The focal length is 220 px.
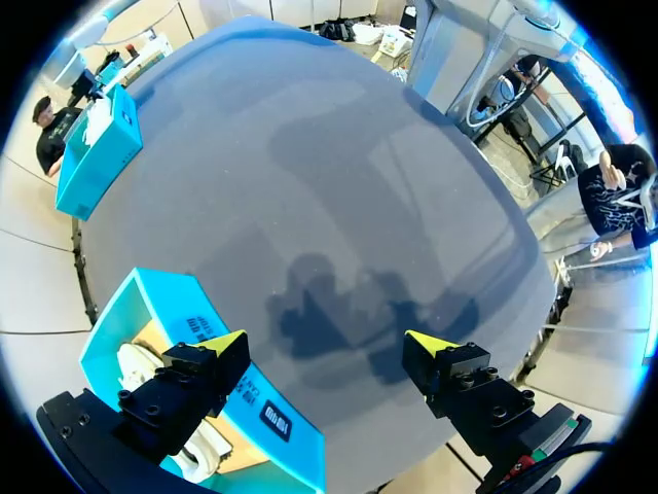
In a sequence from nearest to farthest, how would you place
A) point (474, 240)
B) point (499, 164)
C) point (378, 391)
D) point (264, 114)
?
1. point (378, 391)
2. point (474, 240)
3. point (264, 114)
4. point (499, 164)

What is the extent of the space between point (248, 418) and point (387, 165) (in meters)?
0.443

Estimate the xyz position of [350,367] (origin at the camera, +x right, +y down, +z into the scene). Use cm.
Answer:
(3.6, 18.3, 30.8)

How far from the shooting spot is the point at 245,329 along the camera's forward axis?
0.313 metres

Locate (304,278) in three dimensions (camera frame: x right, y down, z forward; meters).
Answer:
(-0.034, 0.040, 0.330)

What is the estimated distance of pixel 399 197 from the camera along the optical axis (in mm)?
356

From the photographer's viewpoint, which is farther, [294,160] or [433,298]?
[294,160]

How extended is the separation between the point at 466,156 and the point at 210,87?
2.199 ft

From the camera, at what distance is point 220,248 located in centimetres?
33.2

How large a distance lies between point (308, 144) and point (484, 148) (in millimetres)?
1786

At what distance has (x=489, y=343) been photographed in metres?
0.317

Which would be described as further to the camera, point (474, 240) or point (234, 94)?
point (234, 94)

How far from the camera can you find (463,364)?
6.3 cm

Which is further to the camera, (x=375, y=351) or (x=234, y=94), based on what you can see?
(x=234, y=94)

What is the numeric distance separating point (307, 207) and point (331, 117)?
0.675 ft

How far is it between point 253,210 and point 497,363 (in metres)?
0.575

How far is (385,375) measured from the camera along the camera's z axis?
1.007 feet

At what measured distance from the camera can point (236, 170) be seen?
357mm

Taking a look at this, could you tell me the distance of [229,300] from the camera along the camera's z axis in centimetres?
31.9

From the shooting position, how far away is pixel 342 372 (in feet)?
1.006

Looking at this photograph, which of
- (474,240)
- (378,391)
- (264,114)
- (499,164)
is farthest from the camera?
(499,164)

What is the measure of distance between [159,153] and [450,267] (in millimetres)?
669

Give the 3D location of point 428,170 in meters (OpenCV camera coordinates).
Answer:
(0.195, -0.158, 0.368)
